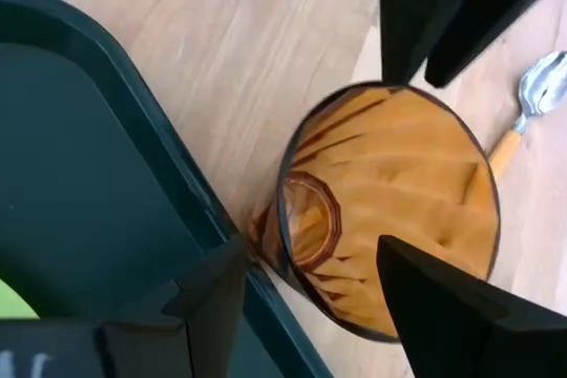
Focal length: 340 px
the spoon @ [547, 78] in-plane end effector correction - Right 21.7 cm, then up 4.5 cm
